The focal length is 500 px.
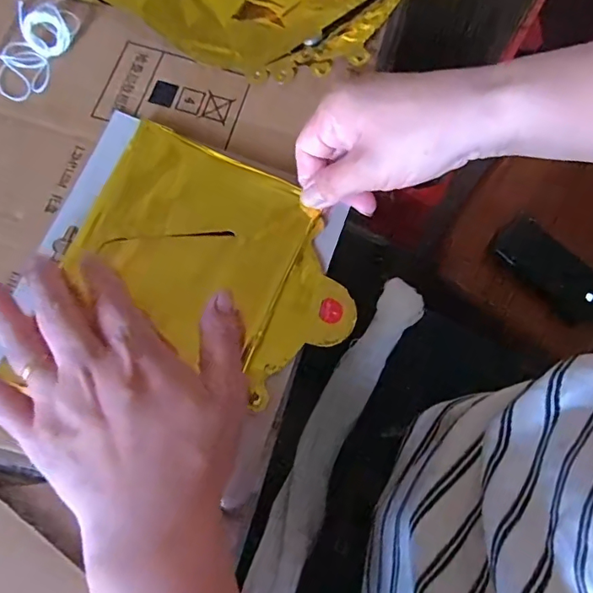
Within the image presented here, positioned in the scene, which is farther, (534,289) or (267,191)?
(534,289)

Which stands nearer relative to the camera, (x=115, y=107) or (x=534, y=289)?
(x=115, y=107)

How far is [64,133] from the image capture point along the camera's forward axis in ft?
1.054

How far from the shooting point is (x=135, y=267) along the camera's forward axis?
0.285 meters

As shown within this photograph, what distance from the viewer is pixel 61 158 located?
12.47 inches

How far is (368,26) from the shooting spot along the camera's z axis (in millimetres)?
351

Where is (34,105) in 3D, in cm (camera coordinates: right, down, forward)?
(-16.9, -12.4, 32.4)

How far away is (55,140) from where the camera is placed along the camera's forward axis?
1.047 ft

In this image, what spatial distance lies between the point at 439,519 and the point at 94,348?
0.757 feet

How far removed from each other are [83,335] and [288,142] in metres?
0.178

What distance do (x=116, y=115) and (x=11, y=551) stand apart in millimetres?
254

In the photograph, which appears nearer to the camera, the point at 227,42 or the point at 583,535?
the point at 583,535

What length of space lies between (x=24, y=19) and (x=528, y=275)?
2.016 feet

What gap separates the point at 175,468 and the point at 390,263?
20.54 inches

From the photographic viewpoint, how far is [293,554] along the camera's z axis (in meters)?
0.500

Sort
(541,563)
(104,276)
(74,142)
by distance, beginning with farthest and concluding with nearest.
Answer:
(74,142) > (104,276) > (541,563)

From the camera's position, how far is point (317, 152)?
290 millimetres

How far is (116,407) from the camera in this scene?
22.1cm

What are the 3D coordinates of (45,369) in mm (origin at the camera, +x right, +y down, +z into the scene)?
(-116, 34, 236)

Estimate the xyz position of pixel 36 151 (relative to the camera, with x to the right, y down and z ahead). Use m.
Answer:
(-0.163, -0.092, 0.317)

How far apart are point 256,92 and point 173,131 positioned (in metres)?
0.064

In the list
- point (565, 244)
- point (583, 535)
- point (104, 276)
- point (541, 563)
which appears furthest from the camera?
point (565, 244)

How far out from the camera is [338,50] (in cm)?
34.6
